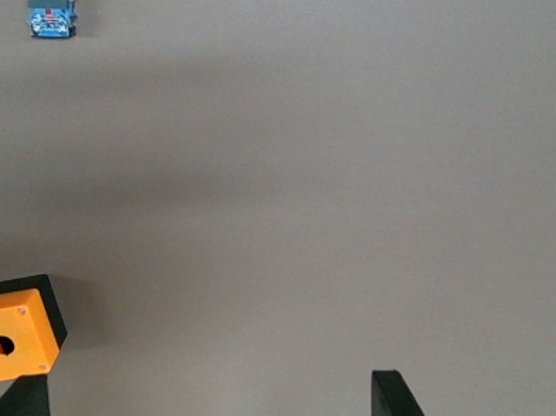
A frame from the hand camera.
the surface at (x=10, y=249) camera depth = 0.551 m.
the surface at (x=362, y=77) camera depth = 0.518 m.
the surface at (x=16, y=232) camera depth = 0.545 m.
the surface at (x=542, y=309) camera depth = 0.627 m.
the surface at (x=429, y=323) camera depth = 0.622 m.
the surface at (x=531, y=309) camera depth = 0.626 m.
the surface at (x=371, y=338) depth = 0.624 m.
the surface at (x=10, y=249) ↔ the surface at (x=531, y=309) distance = 0.565 m.
